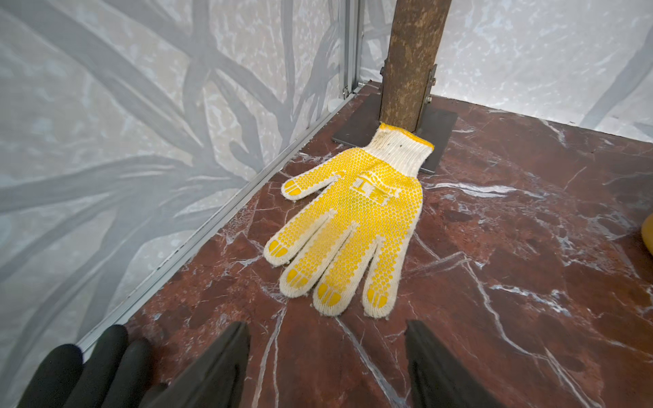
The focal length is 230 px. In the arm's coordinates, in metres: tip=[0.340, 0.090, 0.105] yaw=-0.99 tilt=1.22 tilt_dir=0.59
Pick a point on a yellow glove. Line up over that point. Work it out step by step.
Yellow glove: at (354, 225)
Going straight down, the gripper lands at: (330, 373)
Error right in the picture: about 0.026 m
Error up in the picture: about 0.113 m
Picture right, in the arm's axes = (cos(yaw), sin(yaw)) = (cos(-0.99), sin(-0.99)) = (0.549, -0.836)
Picture up, in the arm's axes = (-sin(yaw), cos(yaw)) = (0.836, 0.549)
Move = error right * picture right + error up * picture up = 0.026 * (0.549, -0.836) + 0.113 * (0.836, 0.549) = (0.109, 0.040) m
Goal = tip + move = (0.340, 0.090) + (0.109, 0.040) = (0.449, 0.130) m
Length of the move = sqrt(0.109^2 + 0.040^2) = 0.116 m
Lined up to begin with (within 0.02 m)? 0.116 >= 0.02, so no
